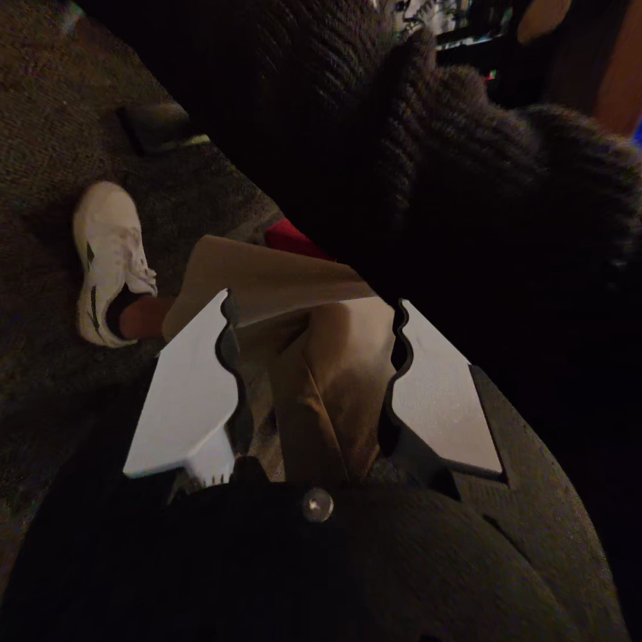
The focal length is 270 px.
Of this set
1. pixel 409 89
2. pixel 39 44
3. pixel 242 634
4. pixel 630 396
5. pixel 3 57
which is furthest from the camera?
pixel 39 44

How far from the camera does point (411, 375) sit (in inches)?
3.30

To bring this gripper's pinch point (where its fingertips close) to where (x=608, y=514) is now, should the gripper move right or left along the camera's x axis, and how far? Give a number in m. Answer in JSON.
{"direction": "right", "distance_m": 0.123}

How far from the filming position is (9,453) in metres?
0.424

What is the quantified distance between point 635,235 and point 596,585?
12.8 cm

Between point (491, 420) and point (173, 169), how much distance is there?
0.749 meters

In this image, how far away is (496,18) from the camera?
4.853 ft

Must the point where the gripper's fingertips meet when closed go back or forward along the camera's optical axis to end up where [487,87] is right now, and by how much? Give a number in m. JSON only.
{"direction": "forward", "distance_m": 0.248}

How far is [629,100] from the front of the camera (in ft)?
0.657

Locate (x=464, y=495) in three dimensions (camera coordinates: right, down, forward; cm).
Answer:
(2.9, 3.6, 5.5)

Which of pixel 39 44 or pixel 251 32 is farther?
pixel 39 44

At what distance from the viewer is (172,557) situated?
0.043m

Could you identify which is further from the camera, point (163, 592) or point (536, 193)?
point (536, 193)

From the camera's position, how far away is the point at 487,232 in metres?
0.128

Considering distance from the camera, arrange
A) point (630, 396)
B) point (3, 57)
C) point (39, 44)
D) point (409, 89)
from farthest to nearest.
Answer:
point (39, 44), point (3, 57), point (409, 89), point (630, 396)

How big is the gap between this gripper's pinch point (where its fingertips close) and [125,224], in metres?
0.515

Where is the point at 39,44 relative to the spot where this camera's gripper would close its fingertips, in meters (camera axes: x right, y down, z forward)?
(-0.415, -0.393, 0.245)

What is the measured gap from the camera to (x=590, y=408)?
0.391 feet

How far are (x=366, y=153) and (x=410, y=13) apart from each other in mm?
2426

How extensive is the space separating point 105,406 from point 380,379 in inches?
22.59

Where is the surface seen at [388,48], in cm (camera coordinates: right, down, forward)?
(3.6, -14.5, 14.4)

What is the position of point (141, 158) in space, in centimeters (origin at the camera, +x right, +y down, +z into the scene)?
(-36.0, -32.6, 54.2)

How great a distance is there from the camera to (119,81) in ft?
1.616

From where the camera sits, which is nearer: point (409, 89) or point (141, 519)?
point (141, 519)

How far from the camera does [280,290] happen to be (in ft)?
0.702

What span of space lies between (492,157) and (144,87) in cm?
70.4

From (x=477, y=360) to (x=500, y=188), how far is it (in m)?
0.088
